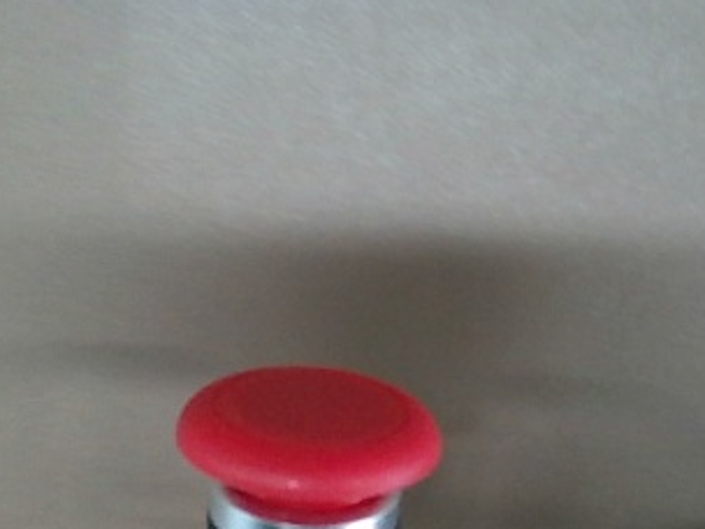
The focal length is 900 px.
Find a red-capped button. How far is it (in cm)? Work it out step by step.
Pixel: (318, 441)
Edges: (182, 414), (434, 467)
Size in pixels = √((434 − 182)² + (467 − 414)²) = 258 px
Actual size ≈ 3.8 cm
Distance = focal length × actual size / size in pixels = 900 × 3.8 / 258 = 13.3 cm
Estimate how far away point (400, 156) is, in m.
0.17
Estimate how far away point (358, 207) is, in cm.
17.4
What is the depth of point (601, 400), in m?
0.18
